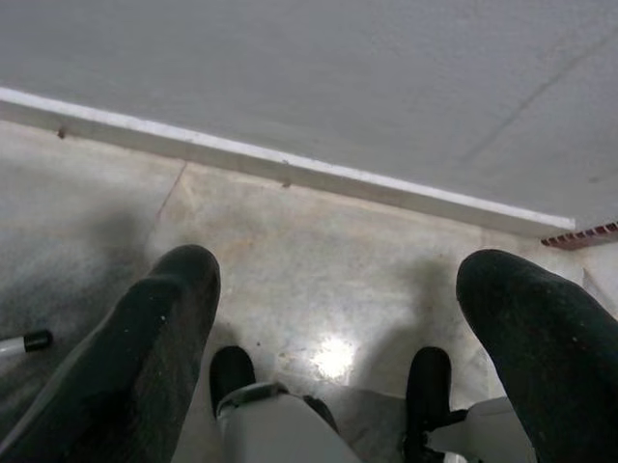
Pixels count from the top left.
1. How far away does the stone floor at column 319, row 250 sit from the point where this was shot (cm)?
68.8cm
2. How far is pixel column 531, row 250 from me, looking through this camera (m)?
0.750m
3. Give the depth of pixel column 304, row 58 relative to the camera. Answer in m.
0.386m
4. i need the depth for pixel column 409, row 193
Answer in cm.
65.1cm
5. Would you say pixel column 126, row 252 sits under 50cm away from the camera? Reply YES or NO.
NO
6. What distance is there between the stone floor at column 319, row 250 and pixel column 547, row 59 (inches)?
17.3in
